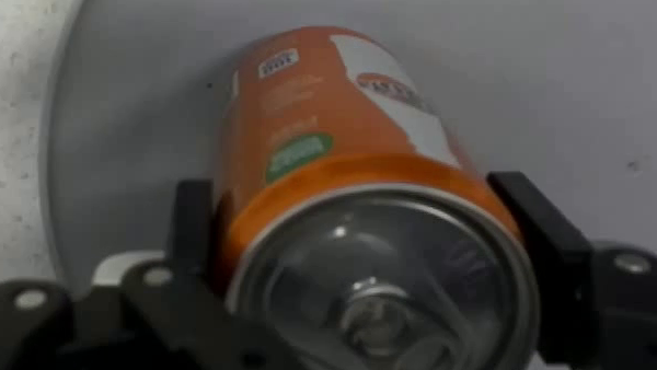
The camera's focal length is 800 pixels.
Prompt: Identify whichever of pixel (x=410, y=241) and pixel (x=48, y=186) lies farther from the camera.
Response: pixel (x=48, y=186)

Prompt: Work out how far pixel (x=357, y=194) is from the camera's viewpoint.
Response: 13.8 cm

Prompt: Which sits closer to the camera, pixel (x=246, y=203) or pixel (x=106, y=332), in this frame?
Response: pixel (x=106, y=332)

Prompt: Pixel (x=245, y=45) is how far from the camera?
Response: 22.5 cm

